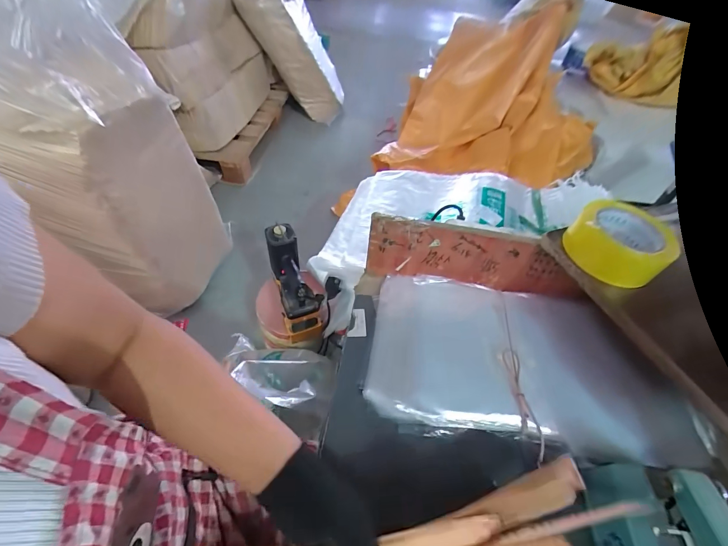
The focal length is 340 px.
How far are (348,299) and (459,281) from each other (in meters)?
0.295

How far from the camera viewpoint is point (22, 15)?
0.655 metres

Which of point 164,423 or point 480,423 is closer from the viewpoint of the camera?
point 164,423

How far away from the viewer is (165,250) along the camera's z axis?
3.051ft

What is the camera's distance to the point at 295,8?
156.9 centimetres

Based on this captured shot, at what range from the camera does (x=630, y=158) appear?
4.354ft

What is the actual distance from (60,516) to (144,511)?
0.258ft

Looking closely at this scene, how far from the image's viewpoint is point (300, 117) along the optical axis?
176.5cm

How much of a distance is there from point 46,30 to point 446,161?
1.093 metres

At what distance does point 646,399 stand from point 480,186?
1.964 feet

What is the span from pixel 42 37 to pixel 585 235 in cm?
105.5

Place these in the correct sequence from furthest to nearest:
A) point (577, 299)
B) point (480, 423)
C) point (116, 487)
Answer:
point (577, 299) → point (480, 423) → point (116, 487)

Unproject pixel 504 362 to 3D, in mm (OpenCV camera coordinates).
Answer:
(187, 119, 448)

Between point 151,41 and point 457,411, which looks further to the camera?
point 151,41

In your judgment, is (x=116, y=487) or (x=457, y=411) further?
(x=457, y=411)

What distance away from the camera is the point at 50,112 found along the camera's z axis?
659 mm

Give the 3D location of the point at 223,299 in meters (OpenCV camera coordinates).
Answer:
(-0.474, 0.089, 1.136)

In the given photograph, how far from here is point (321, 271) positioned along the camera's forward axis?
0.776 metres

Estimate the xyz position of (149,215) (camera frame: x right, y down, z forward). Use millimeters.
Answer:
(-549, -148, 860)

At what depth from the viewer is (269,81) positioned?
1.766 m

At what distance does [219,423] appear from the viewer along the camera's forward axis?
30.9 centimetres

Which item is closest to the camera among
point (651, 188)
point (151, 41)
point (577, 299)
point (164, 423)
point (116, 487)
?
point (116, 487)

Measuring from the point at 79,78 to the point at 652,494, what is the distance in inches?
45.67
